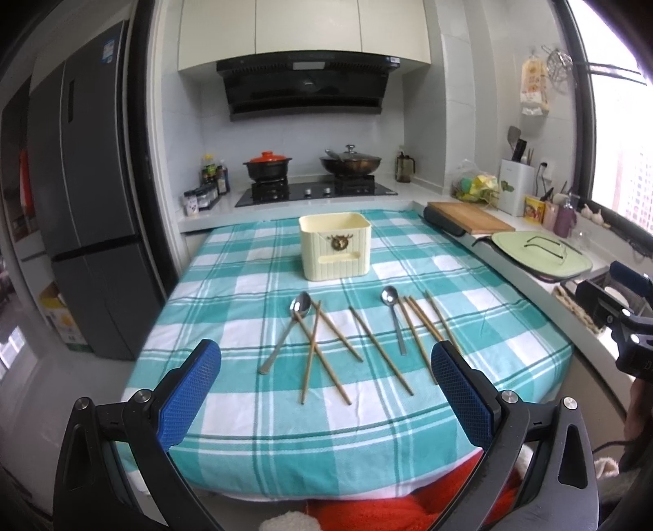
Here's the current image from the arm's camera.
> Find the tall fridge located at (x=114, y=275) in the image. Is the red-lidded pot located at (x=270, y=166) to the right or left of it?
Right.
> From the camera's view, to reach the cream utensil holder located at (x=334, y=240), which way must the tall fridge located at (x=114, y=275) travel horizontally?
Right.
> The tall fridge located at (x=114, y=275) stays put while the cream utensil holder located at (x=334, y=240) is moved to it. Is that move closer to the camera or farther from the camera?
Farther.
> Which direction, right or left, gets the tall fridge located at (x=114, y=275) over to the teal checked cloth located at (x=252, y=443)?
Right.
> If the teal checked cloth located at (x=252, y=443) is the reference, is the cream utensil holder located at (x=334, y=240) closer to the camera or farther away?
Farther.
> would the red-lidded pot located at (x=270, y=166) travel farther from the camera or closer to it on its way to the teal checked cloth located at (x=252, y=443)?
Closer.
